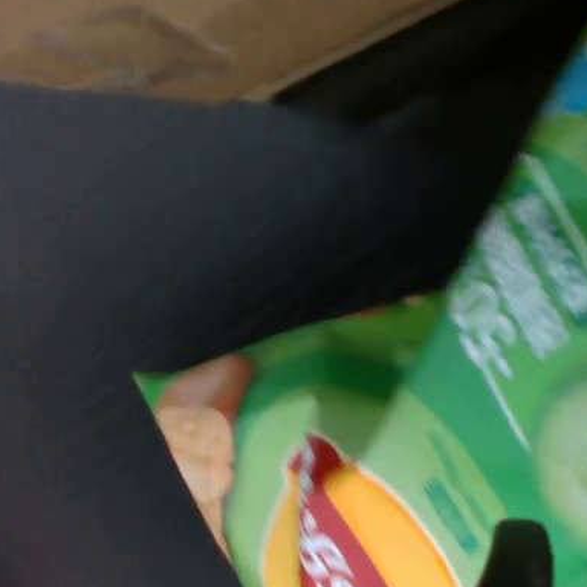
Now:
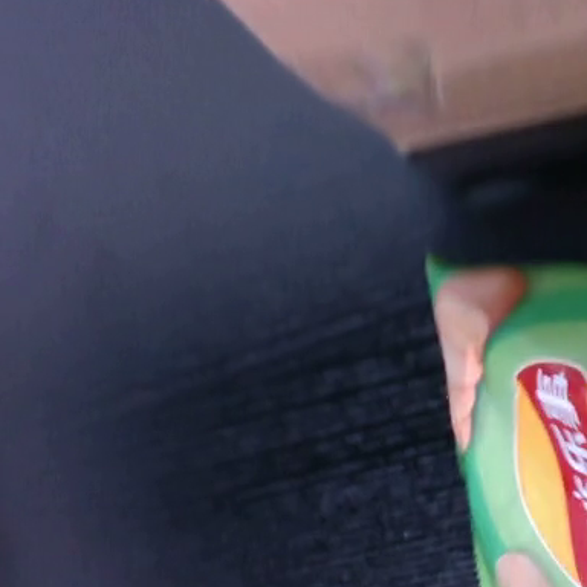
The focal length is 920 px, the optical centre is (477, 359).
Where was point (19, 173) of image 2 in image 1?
out of view
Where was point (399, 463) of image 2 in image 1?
hidden
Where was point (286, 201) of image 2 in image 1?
[154, 173]
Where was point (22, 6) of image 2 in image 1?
out of view
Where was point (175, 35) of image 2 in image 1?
out of view
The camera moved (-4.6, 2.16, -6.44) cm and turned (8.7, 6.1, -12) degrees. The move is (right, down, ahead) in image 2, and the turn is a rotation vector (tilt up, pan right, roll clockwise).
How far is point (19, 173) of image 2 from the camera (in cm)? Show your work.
In image 1: out of view, so can't triangulate
Depth ~ 35.3 cm
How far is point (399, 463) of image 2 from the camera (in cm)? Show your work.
In image 1: hidden, so can't triangulate
Depth ~ 32.5 cm
